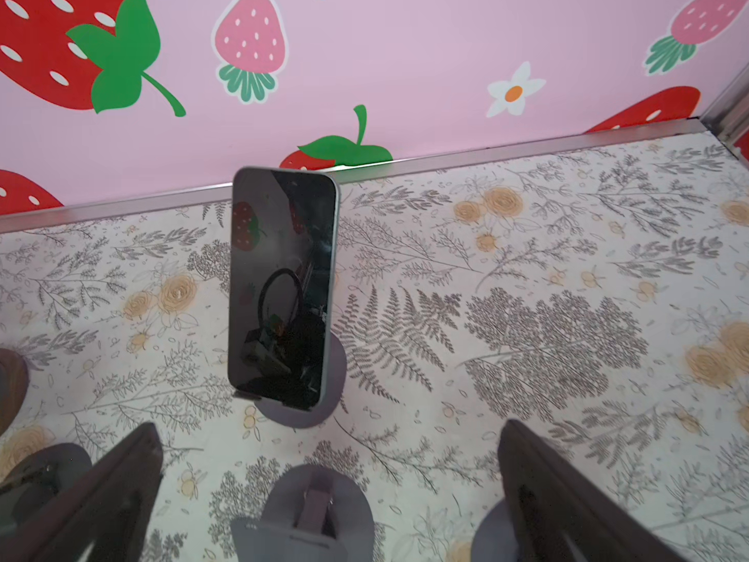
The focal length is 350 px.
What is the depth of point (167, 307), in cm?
35.2
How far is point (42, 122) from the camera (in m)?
0.37
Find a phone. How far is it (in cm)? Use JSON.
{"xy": [286, 203], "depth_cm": 21.5}
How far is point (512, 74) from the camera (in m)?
0.37
